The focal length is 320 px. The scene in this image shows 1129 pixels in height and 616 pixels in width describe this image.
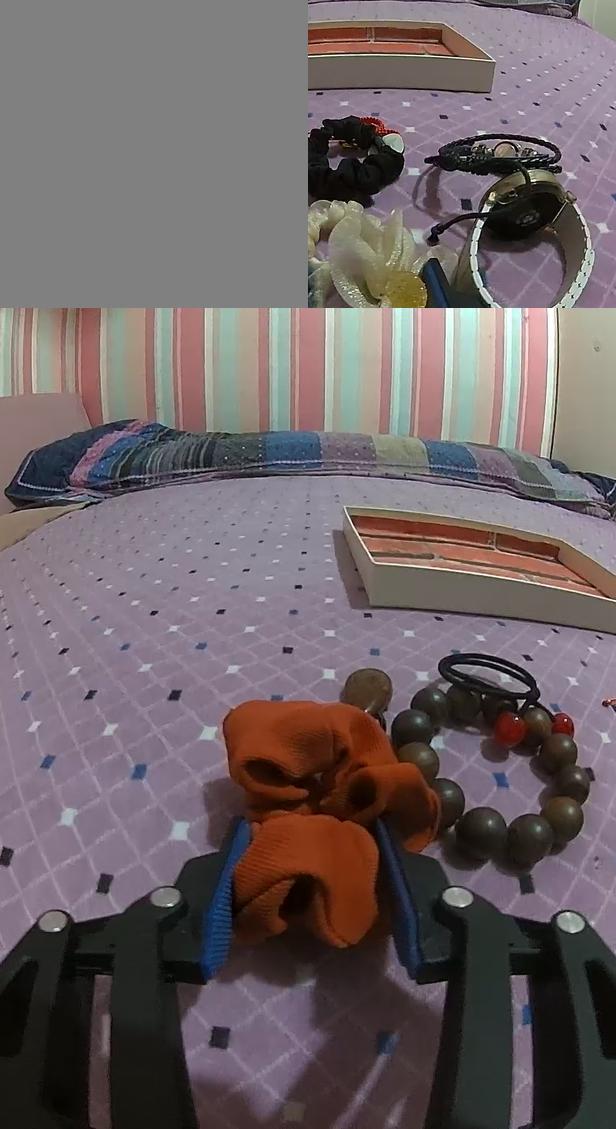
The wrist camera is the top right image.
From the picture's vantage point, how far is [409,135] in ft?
0.717

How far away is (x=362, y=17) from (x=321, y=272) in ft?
2.323

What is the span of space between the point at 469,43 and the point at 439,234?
1.010 ft

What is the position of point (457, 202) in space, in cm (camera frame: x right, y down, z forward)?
(-0.2, 2.5, 16.8)

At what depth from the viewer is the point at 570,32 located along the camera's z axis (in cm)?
87.2

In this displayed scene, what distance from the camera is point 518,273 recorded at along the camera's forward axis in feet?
0.449

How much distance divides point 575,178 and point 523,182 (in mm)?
87

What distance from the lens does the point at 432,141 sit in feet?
0.711

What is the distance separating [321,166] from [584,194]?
0.156 meters

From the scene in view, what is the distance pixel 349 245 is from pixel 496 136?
0.130 m

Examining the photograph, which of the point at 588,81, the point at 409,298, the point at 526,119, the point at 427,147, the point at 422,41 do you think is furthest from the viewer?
the point at 422,41

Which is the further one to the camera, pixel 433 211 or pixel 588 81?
pixel 588 81

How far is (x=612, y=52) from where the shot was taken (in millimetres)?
739

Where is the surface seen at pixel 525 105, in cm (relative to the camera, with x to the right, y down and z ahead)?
(6.4, -4.7, 31.0)

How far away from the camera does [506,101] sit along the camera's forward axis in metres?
0.316

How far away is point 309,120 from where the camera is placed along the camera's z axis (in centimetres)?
21.9

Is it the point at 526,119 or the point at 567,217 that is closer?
the point at 567,217

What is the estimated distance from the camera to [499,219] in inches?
5.77

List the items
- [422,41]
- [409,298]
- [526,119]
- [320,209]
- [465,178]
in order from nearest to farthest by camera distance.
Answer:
[409,298], [320,209], [465,178], [526,119], [422,41]

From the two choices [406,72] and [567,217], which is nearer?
[567,217]

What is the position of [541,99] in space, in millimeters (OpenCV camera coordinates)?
(87, -59, 337)

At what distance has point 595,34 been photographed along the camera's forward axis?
1.031 meters

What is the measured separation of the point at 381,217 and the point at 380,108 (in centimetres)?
12.6
